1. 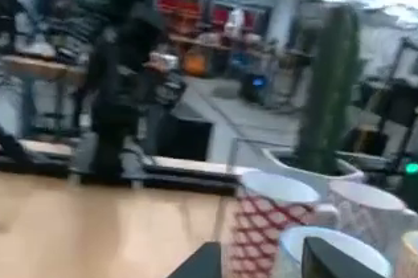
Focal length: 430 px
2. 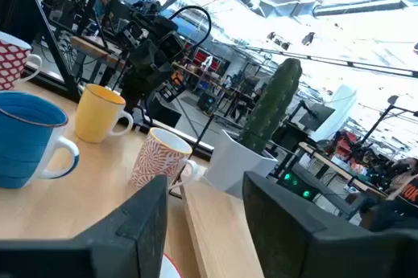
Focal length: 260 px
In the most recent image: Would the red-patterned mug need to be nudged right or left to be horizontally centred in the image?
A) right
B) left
A
